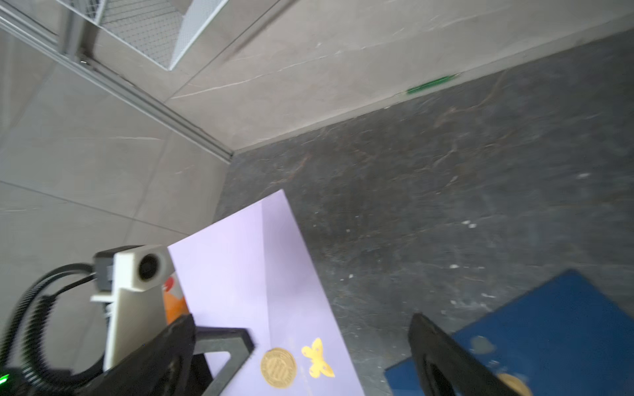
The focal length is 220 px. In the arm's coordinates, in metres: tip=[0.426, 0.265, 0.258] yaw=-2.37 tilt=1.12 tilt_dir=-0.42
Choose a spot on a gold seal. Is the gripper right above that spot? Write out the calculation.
Gold seal: at (279, 367)
Where the gripper would land: (431, 333)
Error right in the image ≈ -0.058 m
Error up in the image ≈ -0.021 m
Image right, in the arm's axes = (cos(yaw), sin(yaw)) = (cos(-2.37), sin(-2.37)) = (-0.717, -0.697)
Image up, in the arm's axes = (-sin(yaw), cos(yaw)) = (0.697, -0.717)
Move = error right × image right + error up × image up = -0.058 × (-0.717, -0.697) + (-0.021) × (0.697, -0.717) = (0.027, 0.055) m
Goal = tip + move = (0.426, 0.265) + (0.027, 0.055) = (0.453, 0.320) m
Distance to move = √(0.027² + 0.055²) = 0.061 m
Lined up (within 0.02 m)? 0.061 ≥ 0.02, so no
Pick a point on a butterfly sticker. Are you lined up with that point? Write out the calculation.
Butterfly sticker: at (317, 359)
Where the gripper would land: (431, 333)
Error right in the image ≈ -0.033 m
Error up in the image ≈ -0.015 m
Image right, in the arm's axes = (cos(yaw), sin(yaw)) = (cos(-2.37), sin(-2.37)) = (-0.717, -0.697)
Image up, in the arm's axes = (-sin(yaw), cos(yaw)) = (0.697, -0.717)
Move = error right × image right + error up × image up = -0.033 × (-0.717, -0.697) + (-0.015) × (0.697, -0.717) = (0.013, 0.034) m
Goal = tip + move = (0.426, 0.265) + (0.013, 0.034) = (0.439, 0.299) m
Distance to move = √(0.013² + 0.034²) = 0.036 m
Lined up (within 0.02 m)? 0.036 ≥ 0.02, so no
